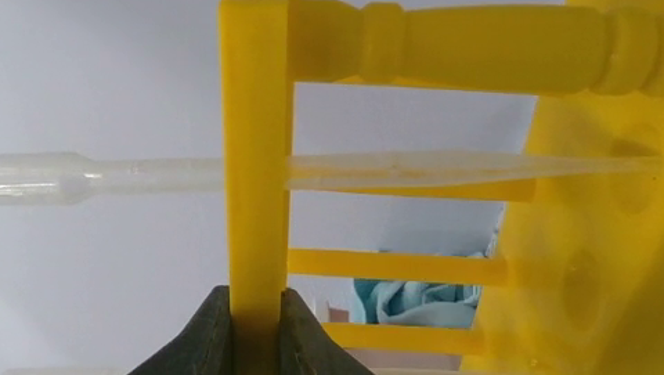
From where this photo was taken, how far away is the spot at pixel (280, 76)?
94 millimetres.

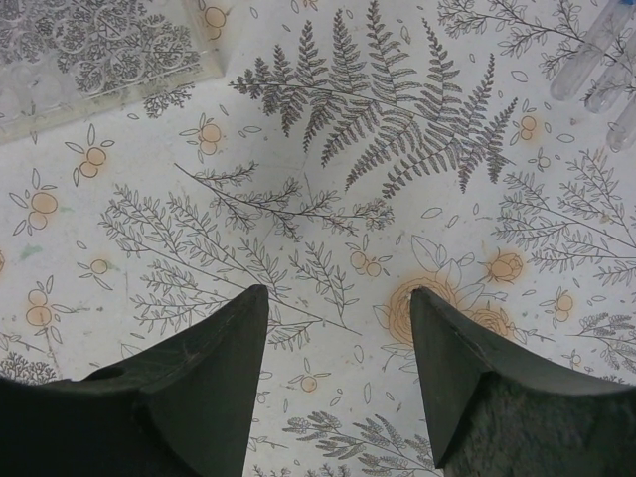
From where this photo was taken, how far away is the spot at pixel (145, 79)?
229 millimetres.

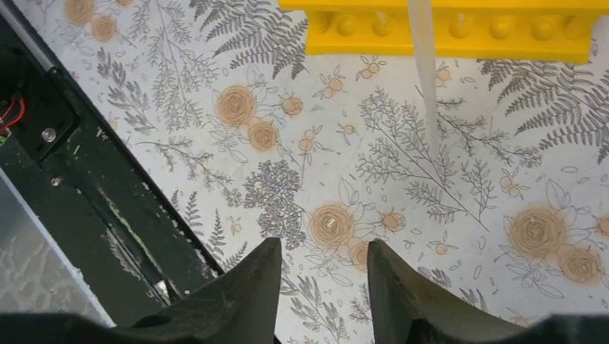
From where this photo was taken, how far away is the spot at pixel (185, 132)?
407 millimetres.

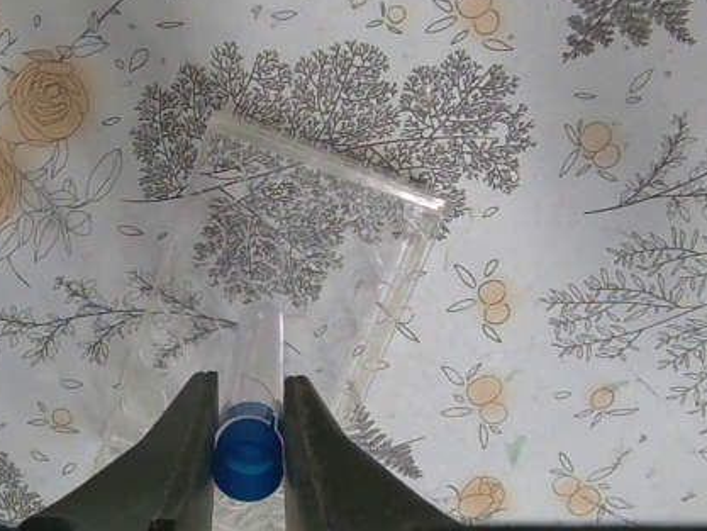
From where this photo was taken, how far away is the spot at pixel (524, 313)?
266 millimetres.

